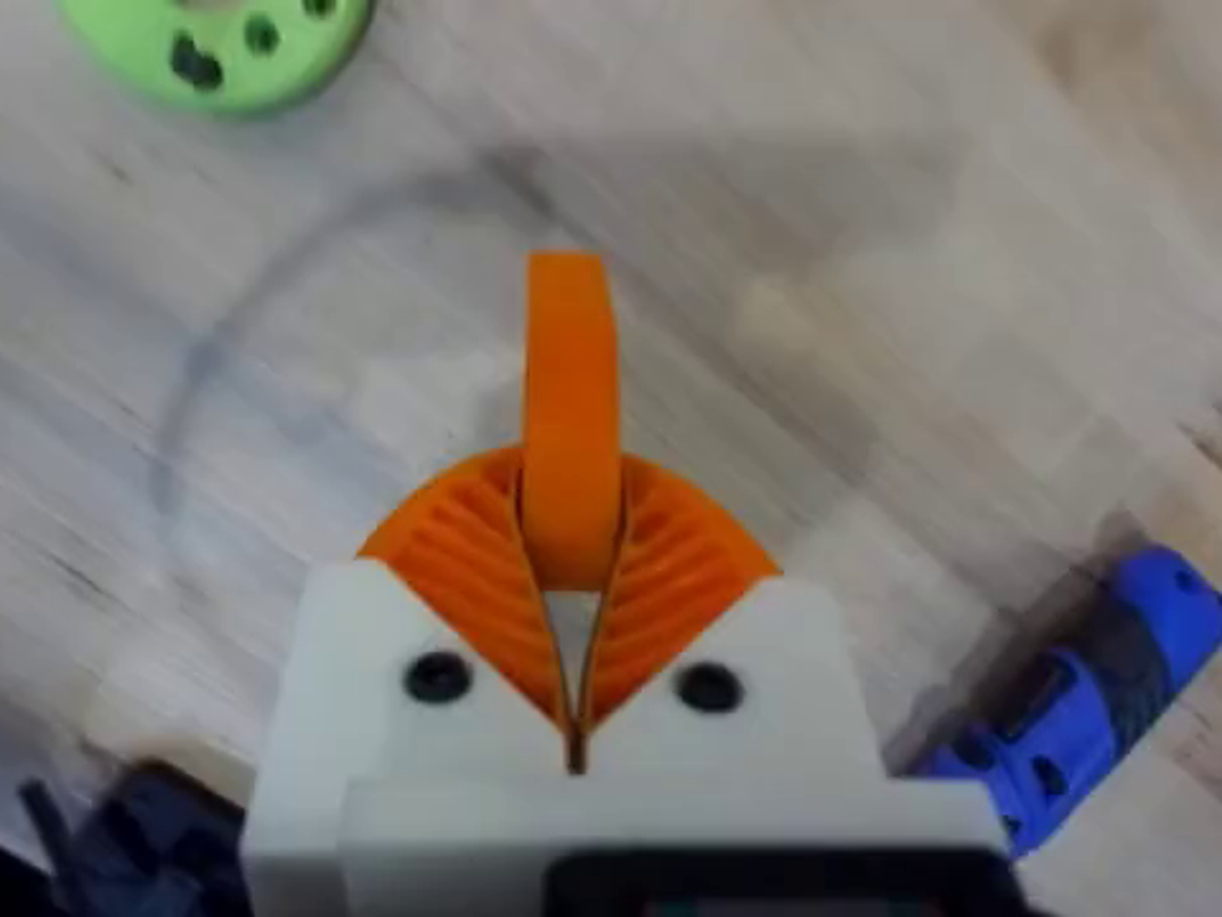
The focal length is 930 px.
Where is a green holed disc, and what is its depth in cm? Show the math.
Location: (220, 54)
Opposite edges: (100, 57), (347, 57)
Size in pixels = 347 - 100 = 247 px
Actual size ~ 6.8 cm
Depth = focal length * actual size / size in pixels = 930 * 6.8 / 247 = 25.6 cm
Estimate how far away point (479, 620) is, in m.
0.16
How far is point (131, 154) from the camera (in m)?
0.29
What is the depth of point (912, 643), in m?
0.36
